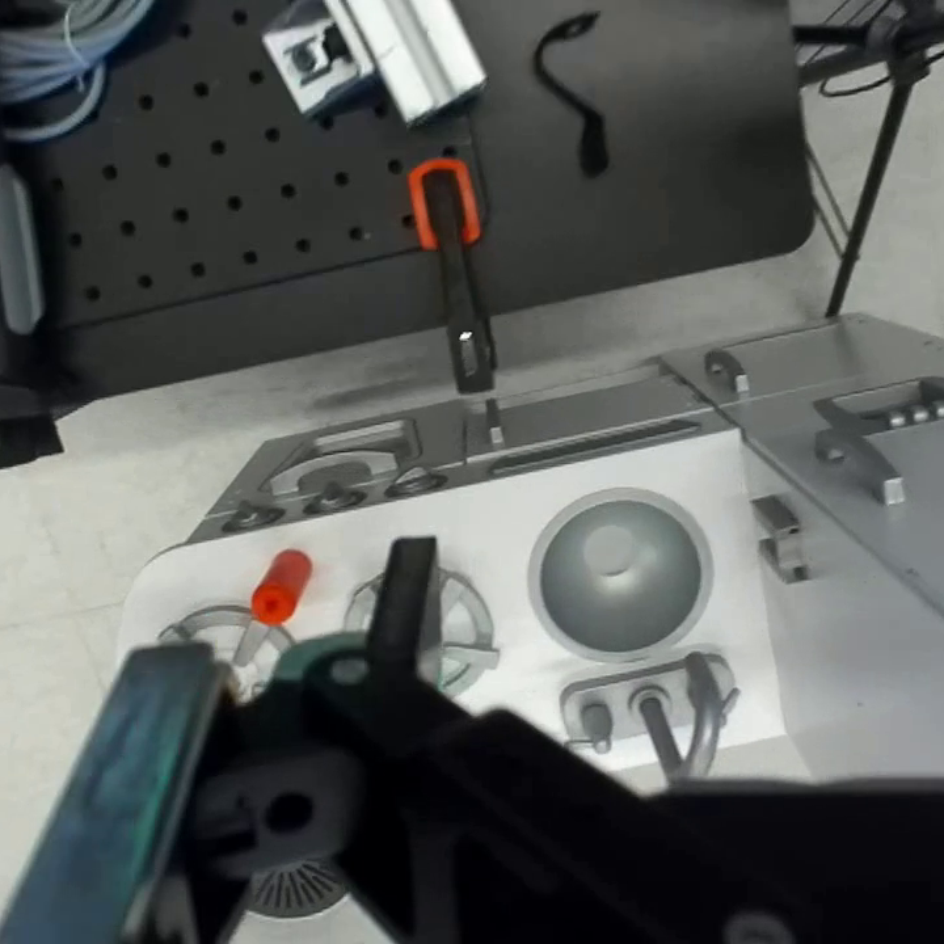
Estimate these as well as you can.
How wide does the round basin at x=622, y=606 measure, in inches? Best guess: 6.2 inches.
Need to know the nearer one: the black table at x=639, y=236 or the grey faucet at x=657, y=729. The nearer one is the black table.
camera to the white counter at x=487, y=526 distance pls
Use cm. Depth: 84.0 centimetres.
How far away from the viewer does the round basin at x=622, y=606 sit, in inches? Close to 34.4 inches.
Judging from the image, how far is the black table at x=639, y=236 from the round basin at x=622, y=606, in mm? Somewhere around 474 millimetres.
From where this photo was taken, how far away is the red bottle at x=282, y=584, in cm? 76.2 centimetres, roughly.
